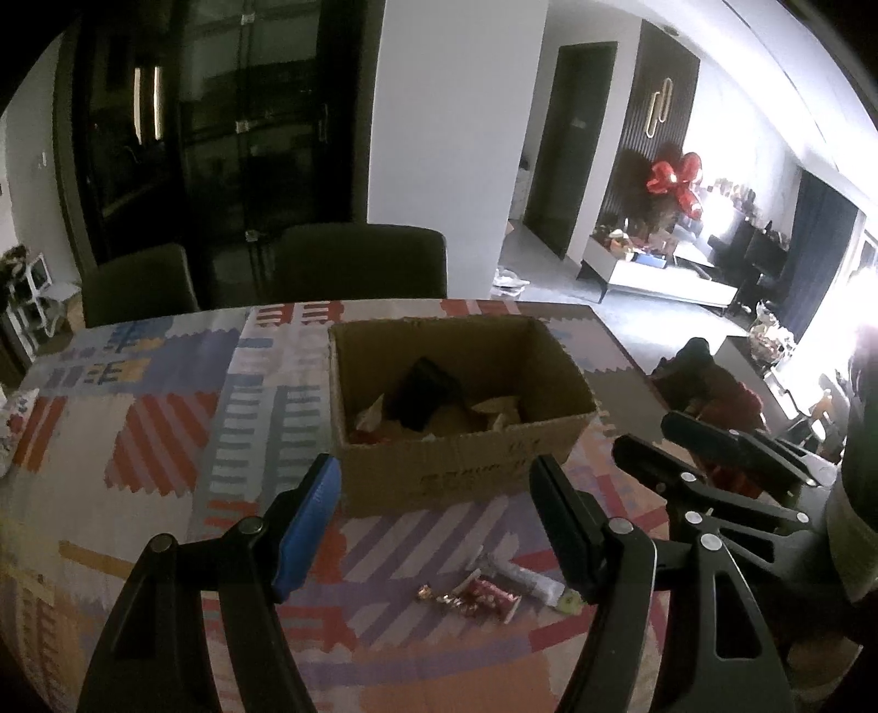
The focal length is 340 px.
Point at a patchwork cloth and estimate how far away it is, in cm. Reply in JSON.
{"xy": [178, 426], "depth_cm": 37.8}
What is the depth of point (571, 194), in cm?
254.2
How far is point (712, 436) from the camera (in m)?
0.138
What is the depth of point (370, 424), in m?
0.380
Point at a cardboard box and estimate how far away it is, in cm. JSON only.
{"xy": [507, 355], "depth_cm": 40.8}
